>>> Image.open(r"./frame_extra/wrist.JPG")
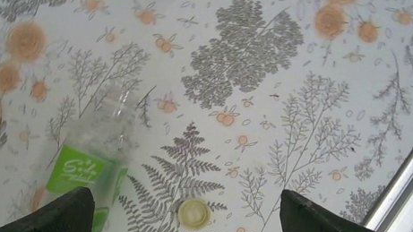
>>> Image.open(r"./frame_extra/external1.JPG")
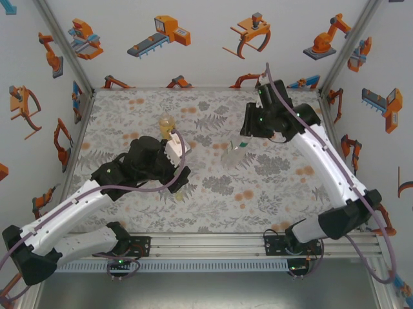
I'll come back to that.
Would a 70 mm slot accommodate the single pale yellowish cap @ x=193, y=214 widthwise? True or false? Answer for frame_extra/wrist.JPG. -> true
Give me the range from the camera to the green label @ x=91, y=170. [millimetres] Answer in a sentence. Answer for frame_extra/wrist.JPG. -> The camera sees the green label @ x=91, y=170 at a depth of 291 mm.
